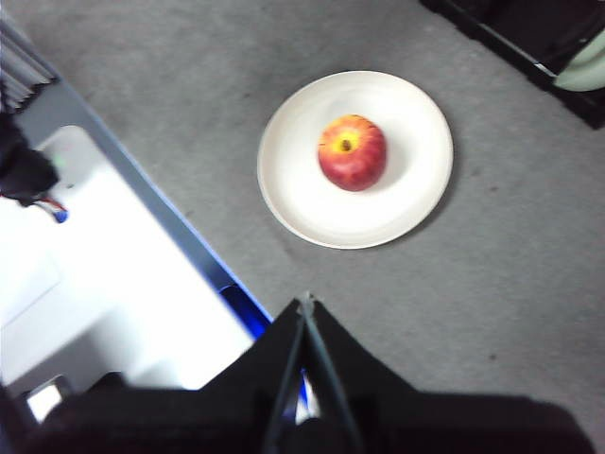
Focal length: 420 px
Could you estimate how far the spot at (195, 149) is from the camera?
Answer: 502 mm
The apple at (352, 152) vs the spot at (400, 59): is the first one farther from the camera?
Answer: no
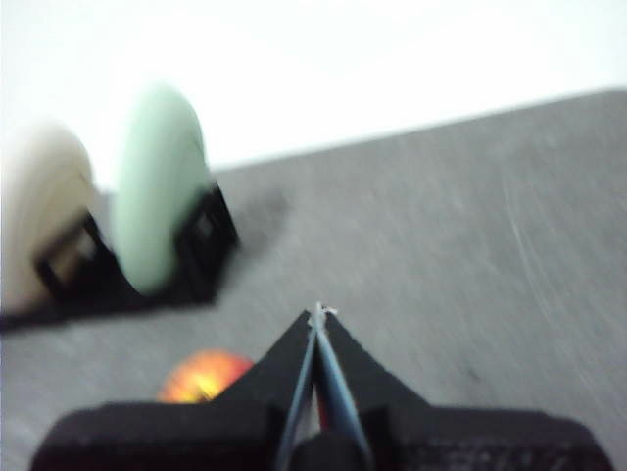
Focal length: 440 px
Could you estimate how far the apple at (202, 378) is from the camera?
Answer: 271 mm
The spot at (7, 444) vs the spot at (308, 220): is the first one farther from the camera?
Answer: no
